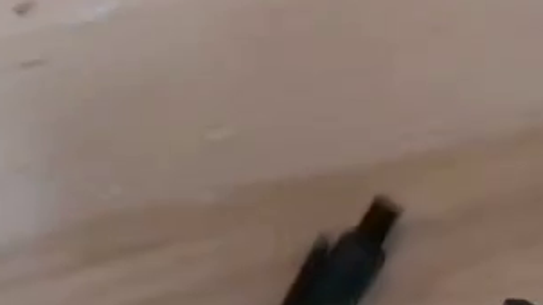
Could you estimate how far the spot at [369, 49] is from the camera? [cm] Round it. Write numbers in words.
Eleven centimetres
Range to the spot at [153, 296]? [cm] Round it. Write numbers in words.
Twelve centimetres
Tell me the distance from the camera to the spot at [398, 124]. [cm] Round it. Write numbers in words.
Eleven centimetres
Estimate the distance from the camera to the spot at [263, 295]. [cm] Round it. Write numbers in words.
Twelve centimetres
